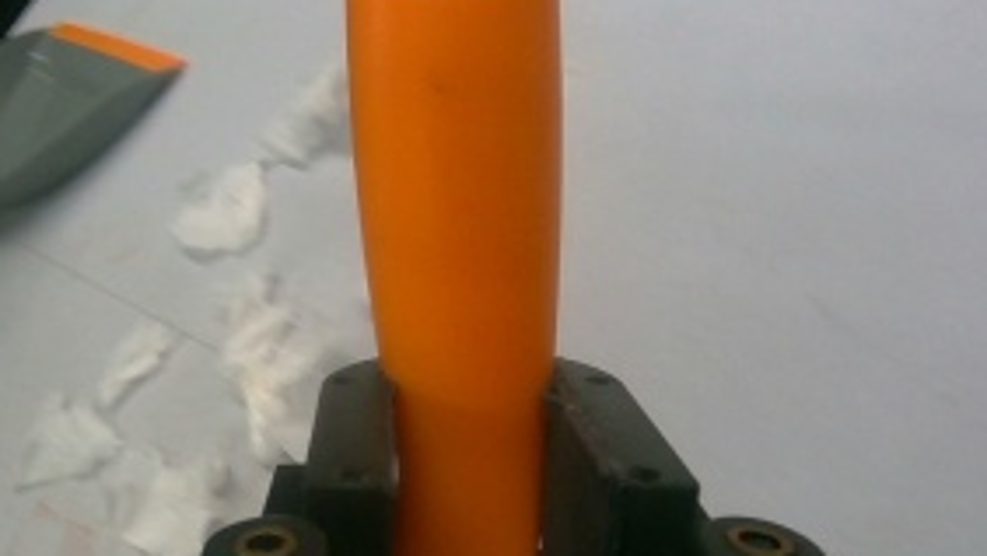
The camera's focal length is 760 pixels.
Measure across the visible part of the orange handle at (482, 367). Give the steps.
True size ≈ 2.1 cm
Edge pixels: (384, 366), (552, 368)
Size in pixels = √((552 − 384)² + (368 − 366)²) = 168 px
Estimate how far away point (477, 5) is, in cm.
7.8
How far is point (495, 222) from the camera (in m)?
0.086
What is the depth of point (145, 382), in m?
0.315
